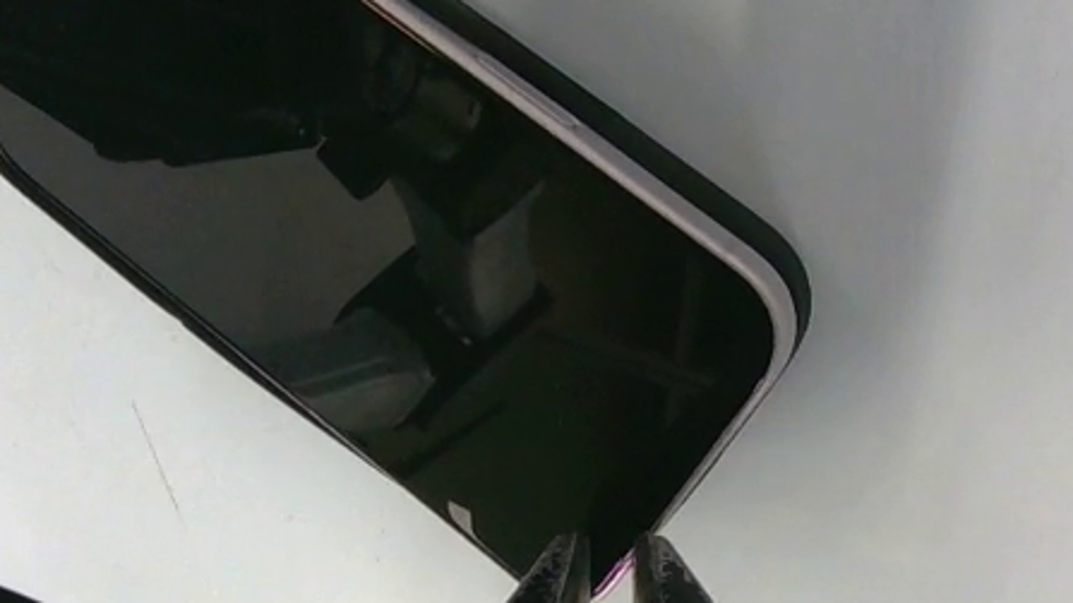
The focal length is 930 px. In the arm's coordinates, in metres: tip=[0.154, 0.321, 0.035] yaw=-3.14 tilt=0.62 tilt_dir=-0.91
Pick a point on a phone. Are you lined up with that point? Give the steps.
Phone: pixel (332, 169)
Where the gripper would land if lowered straight down: (616, 521)
Error right in the picture ≈ -0.050 m
Error up in the picture ≈ 0.056 m
Picture right, in the arm's axes = (cos(yaw), sin(yaw)) = (cos(-3.14), sin(-3.14)) = (-1.000, -0.002)
Picture up, in the arm's axes = (-sin(yaw), cos(yaw)) = (0.002, -1.000)
Move = error right × picture right + error up × picture up = -0.050 × (-1.000, -0.002) + 0.056 × (0.002, -1.000) = (0.050, -0.056) m
New position = tip + move = (0.154, 0.321) + (0.050, -0.056) = (0.204, 0.265) m
Distance to move = √(0.050² + (-0.056)²) = 0.075 m
Lined up (within 0.02 m)? 0.075 ≥ 0.02, so no
